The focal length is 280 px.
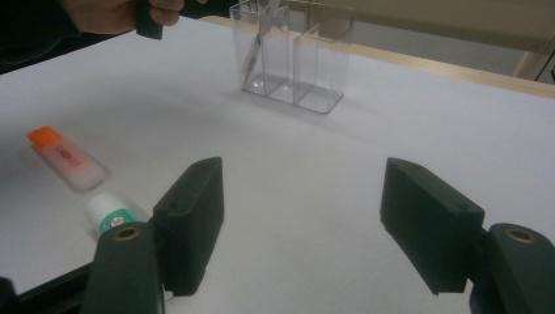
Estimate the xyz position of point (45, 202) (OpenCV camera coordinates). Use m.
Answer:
(-0.201, 0.038, 0.245)

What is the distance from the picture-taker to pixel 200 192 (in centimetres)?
7.4

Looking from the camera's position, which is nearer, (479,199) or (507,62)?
(479,199)

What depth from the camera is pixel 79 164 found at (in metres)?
0.260

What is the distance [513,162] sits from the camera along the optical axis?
26.8 cm

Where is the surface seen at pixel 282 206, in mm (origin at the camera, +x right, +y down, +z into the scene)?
(5, 40, 237)

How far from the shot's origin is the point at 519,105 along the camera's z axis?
33.9 cm

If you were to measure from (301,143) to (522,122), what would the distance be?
9.88 inches

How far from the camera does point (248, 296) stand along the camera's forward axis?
18.4 centimetres

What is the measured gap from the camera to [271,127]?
31.8 cm

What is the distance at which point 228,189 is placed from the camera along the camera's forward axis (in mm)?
252

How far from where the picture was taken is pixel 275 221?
8.92 inches

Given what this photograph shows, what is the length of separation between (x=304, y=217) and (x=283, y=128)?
0.394ft

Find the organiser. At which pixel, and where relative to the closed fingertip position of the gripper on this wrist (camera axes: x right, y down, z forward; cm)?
(295, 55), offset (1.1, -11.7, 18.8)

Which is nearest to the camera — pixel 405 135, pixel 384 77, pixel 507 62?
pixel 405 135

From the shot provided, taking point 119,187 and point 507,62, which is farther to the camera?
point 507,62

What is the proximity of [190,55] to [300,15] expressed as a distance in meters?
0.219

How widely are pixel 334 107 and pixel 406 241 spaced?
276mm
